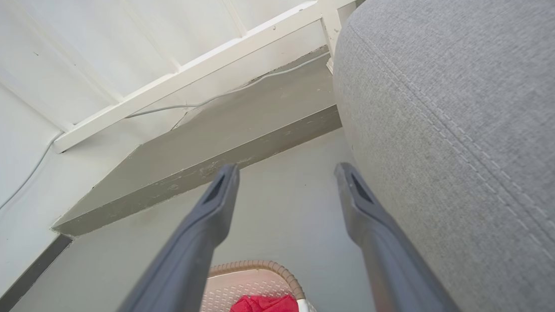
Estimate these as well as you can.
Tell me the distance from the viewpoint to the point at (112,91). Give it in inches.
~25.1 inches.
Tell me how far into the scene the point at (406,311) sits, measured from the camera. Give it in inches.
~2.1 inches.
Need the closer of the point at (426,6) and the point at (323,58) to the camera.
The point at (426,6).
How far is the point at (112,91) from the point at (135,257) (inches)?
~17.1 inches.
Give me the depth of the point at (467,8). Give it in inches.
~6.1 inches.
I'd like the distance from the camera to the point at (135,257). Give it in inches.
~24.6 inches.
